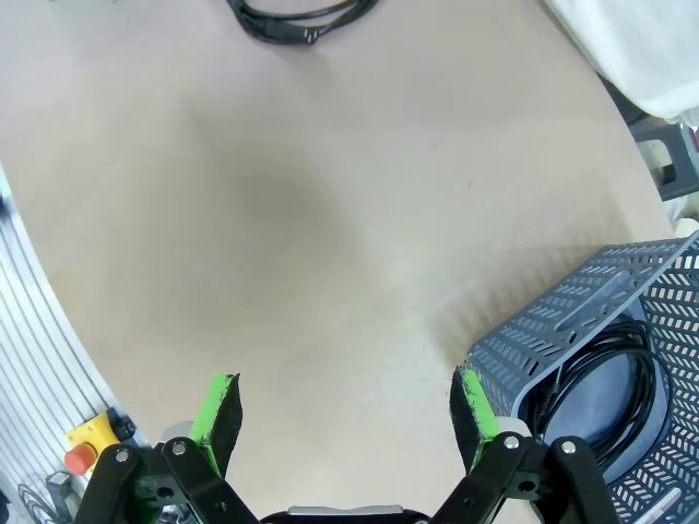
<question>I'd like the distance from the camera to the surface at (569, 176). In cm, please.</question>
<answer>The surface at (569, 176) sits about 33.0 cm away.</answer>
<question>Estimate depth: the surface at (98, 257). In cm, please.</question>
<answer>The camera is 32.1 cm from the surface at (98, 257).</answer>
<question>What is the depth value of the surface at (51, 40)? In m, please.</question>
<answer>Looks like 0.298 m.</answer>
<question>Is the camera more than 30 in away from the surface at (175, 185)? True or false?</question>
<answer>False</answer>
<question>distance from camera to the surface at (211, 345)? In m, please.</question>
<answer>Approximately 0.331 m.</answer>
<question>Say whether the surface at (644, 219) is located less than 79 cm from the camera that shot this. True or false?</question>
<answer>True</answer>
